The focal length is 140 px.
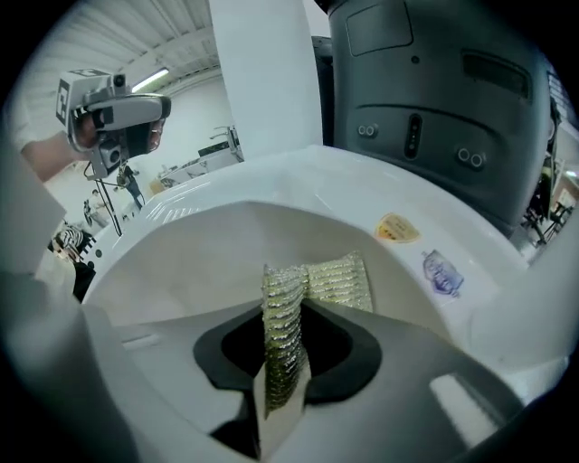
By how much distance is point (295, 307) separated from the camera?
90mm

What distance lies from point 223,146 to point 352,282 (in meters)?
1.524

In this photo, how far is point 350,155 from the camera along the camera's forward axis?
21.4 cm

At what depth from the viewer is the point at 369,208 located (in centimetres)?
12.9

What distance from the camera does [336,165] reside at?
0.212 meters

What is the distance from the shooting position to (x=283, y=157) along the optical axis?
30.9 centimetres

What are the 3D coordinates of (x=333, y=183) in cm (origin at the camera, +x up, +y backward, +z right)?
(6.7, -18.2, 6.2)

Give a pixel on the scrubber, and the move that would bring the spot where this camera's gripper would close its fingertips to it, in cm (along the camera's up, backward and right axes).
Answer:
[336,280], offset (1.2, 0.3, 4.5)

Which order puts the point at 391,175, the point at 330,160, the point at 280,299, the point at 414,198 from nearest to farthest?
the point at 280,299 < the point at 414,198 < the point at 391,175 < the point at 330,160

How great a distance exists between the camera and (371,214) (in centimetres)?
12.3

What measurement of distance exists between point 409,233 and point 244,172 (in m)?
0.319

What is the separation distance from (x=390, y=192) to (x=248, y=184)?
26.5cm

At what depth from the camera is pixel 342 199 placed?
0.153 metres

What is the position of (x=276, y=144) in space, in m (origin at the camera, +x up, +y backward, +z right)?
(0.237, -0.337, -0.036)

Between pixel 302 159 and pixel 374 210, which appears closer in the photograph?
pixel 374 210

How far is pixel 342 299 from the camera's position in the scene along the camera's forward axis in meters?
0.099

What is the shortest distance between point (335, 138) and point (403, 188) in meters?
0.327

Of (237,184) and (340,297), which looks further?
(237,184)
